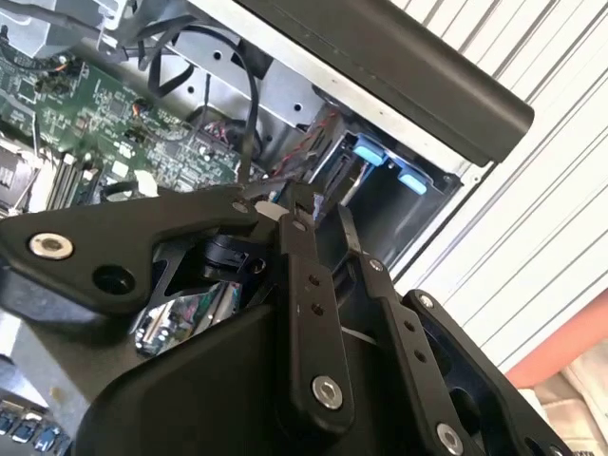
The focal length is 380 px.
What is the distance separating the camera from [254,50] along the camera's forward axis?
0.24 meters

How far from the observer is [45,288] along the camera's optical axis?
60 mm

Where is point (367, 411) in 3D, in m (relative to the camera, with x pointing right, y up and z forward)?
(0.012, -0.036, 0.073)

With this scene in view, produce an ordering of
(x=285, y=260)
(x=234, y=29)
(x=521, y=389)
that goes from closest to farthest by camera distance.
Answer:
1. (x=285, y=260)
2. (x=234, y=29)
3. (x=521, y=389)

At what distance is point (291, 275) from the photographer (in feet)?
0.29

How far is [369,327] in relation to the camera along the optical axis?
9.9cm

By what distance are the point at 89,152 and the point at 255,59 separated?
0.676 feet

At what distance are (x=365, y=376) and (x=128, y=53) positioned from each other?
337 mm

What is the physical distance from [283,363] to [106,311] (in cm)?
3.2

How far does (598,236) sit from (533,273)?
73 mm

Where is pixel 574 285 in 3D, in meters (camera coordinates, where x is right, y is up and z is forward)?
(0.303, -0.065, 0.416)

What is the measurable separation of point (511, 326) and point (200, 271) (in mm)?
448

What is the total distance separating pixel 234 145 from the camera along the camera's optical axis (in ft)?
1.12

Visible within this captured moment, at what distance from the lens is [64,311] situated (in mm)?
62

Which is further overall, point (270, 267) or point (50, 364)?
point (270, 267)

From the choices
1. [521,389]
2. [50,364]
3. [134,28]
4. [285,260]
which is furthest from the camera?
[521,389]

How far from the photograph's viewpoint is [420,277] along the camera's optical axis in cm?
42.1

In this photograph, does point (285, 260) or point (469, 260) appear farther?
point (469, 260)

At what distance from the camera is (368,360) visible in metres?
0.09

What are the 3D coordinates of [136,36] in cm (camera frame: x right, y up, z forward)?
(-9.5, 10.9, 21.2)

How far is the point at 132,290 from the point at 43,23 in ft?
0.84

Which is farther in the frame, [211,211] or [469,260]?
[469,260]

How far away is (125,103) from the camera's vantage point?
0.33 meters
